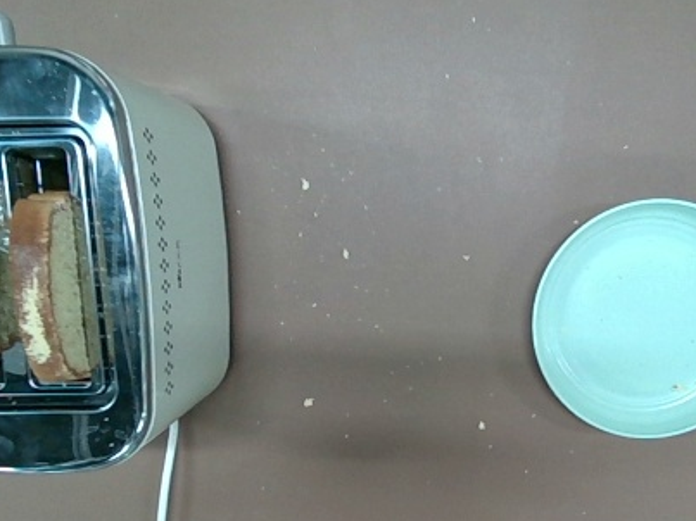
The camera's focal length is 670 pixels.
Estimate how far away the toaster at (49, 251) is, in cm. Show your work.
Physical size ≈ 24.1 cm
Edge pixels: (37, 49), (63, 469)
Apparent size = √((63 - 37)² + (469 - 49)²) = 421 px
Depth = focal length × physical size / apparent size = 670 × 24.1 / 421 = 38.4 cm
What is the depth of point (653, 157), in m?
0.543
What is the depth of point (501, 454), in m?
0.587
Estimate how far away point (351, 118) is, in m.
0.539
